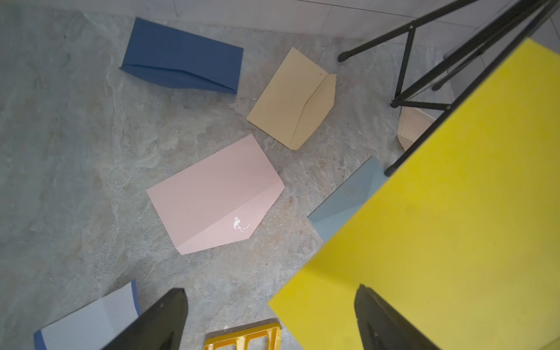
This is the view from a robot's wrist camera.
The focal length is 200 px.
**Question:** Is the pointing axis of your fingers within 1.4 in of the yellow envelope seen at (292, 107)?
a. No
b. Yes
**Answer:** a

**Question:** How far should the end effector advance along its axis to be level with the yellow envelope seen at (292, 107)?
a. 9.0 in
b. 15.6 in
**Answer:** b

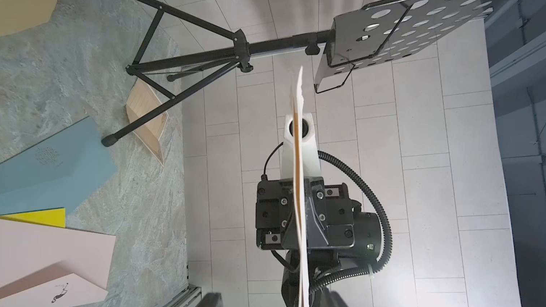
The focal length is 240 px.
**Question:** How far should the end effector advance along its axis to be level with the cream envelope?
a. 14.5 in
b. 31.1 in
c. 6.8 in
**Answer:** c

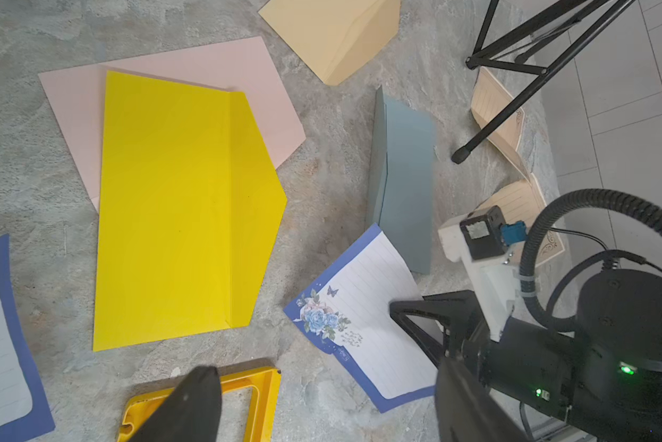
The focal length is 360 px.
**Question:** How far should the end effector advance along its axis to be level with the yellow envelope seen at (191, 188)?
a. 4.6 in
b. 18.1 in
c. 9.1 in
**Answer:** c

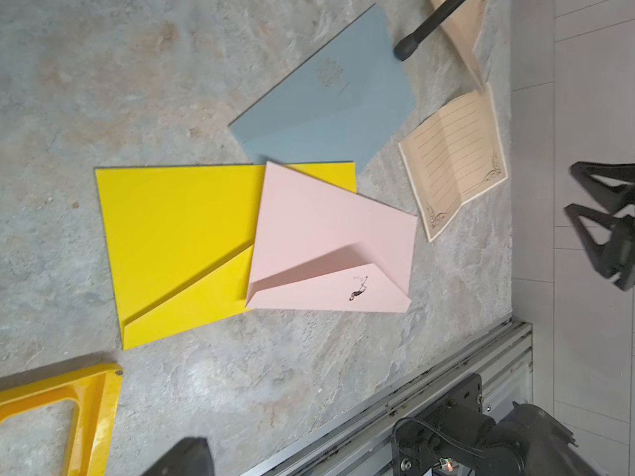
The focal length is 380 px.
**Question:** How far should the end effector advance along its axis to be level with the yellow envelope seen at (179, 213)?
a. 12.1 in
b. 7.3 in
**Answer:** b

